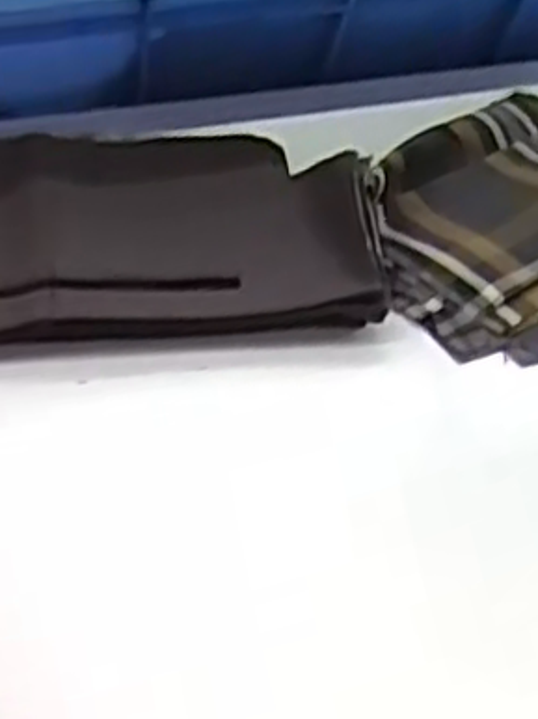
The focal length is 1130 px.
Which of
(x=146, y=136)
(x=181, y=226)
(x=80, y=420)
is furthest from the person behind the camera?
(x=146, y=136)

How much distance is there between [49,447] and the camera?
47.1 cm

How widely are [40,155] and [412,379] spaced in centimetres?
22.1

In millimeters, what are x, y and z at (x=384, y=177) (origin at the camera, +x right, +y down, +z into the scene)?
(53, -82, 525)

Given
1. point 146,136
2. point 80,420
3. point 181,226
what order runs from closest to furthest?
point 80,420 < point 181,226 < point 146,136

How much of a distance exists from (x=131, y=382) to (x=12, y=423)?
51 mm

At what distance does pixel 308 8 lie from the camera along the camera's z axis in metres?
0.609

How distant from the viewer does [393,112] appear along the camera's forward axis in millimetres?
642

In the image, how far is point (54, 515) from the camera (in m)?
0.486

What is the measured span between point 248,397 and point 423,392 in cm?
7.4

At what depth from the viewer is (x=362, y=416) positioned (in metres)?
0.475

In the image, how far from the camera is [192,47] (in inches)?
24.20

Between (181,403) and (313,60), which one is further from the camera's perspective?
(313,60)

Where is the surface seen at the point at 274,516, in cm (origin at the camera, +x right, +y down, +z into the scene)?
(0.2, 6.9, 48.9)

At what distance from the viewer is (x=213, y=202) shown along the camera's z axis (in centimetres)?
54.0

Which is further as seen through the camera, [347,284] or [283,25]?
[283,25]

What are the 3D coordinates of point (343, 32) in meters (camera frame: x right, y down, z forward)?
(0.040, -0.175, 0.629)

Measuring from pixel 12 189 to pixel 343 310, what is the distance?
0.178m

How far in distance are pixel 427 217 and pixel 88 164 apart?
0.539ft

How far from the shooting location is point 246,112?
63.2 cm

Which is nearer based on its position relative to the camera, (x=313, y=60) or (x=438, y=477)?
(x=438, y=477)

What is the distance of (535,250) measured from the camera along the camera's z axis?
0.514 metres

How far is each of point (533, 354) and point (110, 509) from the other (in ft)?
0.631
